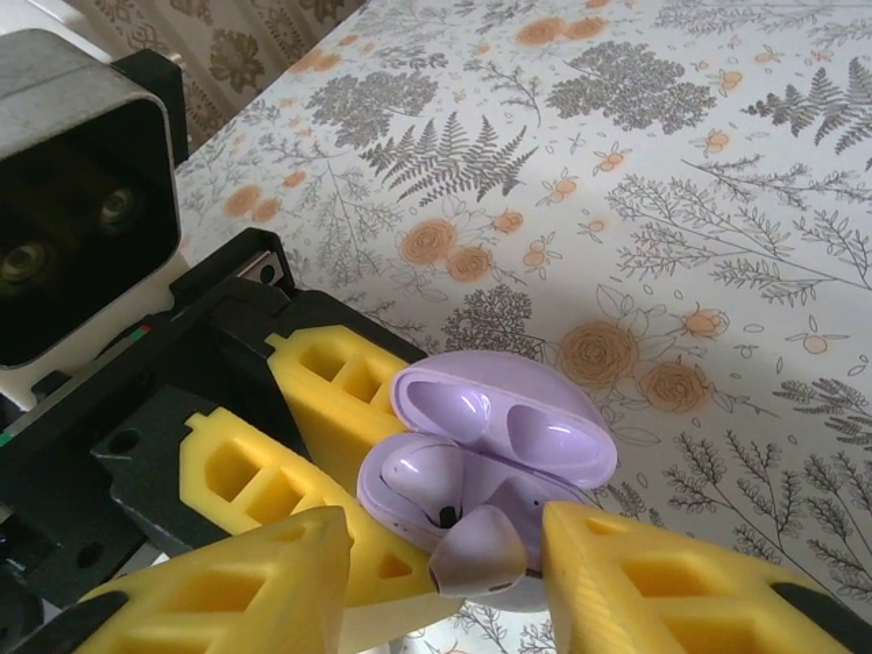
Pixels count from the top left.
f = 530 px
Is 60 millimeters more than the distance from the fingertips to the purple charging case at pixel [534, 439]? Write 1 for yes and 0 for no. 1
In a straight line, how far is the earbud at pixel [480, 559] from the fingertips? It measures 0.8 centimeters.
